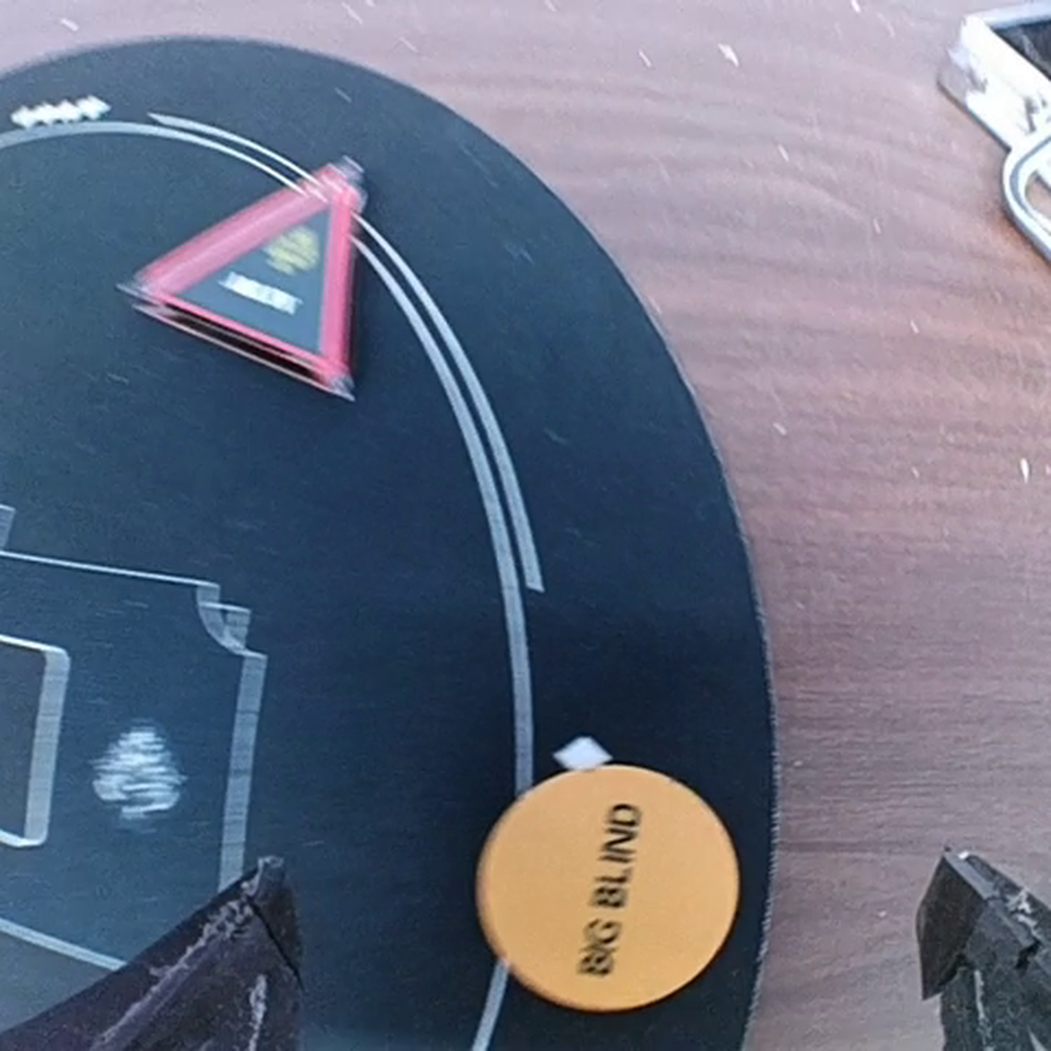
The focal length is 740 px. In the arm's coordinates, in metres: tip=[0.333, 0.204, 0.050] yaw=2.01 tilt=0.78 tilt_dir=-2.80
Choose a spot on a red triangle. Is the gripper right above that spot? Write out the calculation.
Red triangle: at (268, 301)
Going straight down, the gripper lands at: (599, 884)
Gap right in the picture ≈ -0.079 m
Gap up in the picture ≈ 0.126 m
Picture right, in the arm's axes = (cos(yaw), sin(yaw)) = (cos(2.01), sin(2.01)) = (-0.425, 0.905)
Picture up, in the arm's axes = (-sin(yaw), cos(yaw)) = (-0.905, -0.425)
Move = gap right · picture right + gap up · picture up = -0.079 · (-0.425, 0.905) + 0.126 · (-0.905, -0.425) = (-0.080, -0.125) m
New position = tip + move = (0.333, 0.204) + (-0.080, -0.125) = (0.253, 0.079) m
Length of the move = √((-0.080)² + (-0.125)²) = 0.148 m
Lined up (within 0.02 m)? 0.148 ≥ 0.02, so no
